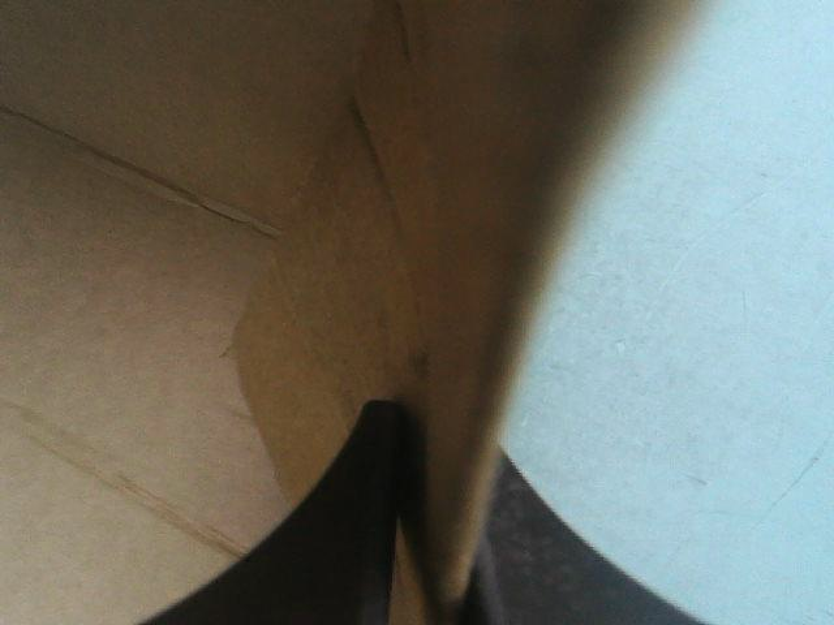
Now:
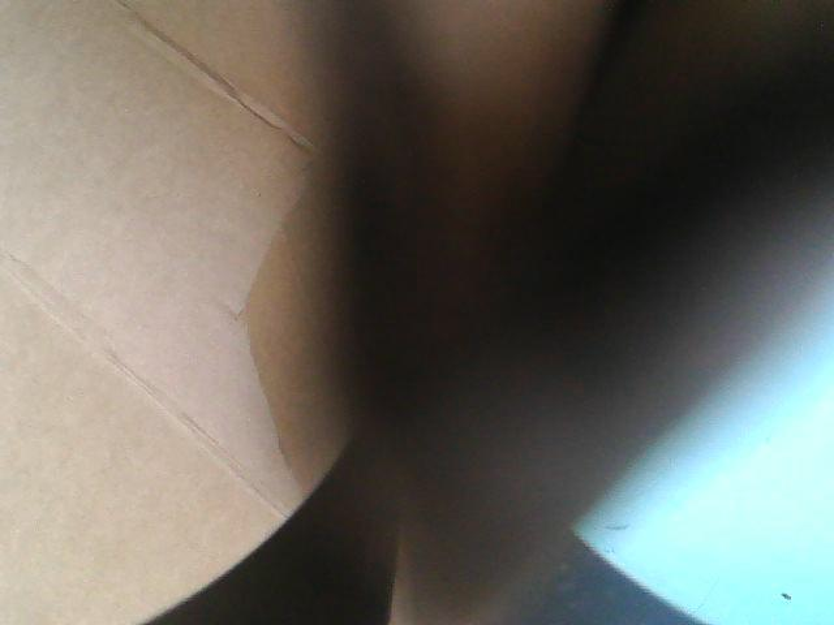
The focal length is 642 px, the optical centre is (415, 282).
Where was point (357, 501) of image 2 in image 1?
on the gripper
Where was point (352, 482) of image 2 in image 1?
on the gripper
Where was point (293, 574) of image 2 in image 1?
on the gripper
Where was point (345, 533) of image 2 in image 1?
on the gripper
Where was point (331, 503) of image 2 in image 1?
on the gripper
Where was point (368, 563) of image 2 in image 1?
on the gripper
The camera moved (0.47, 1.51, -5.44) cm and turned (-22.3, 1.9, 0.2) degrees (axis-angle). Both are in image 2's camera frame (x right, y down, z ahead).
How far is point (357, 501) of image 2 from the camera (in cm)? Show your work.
Match in image 1: it moves with the camera, so can't triangulate
Estimated depth ≈ 8.4 cm
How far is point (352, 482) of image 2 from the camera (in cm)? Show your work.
Match in image 1: it moves with the camera, so can't triangulate
Estimated depth ≈ 9.0 cm
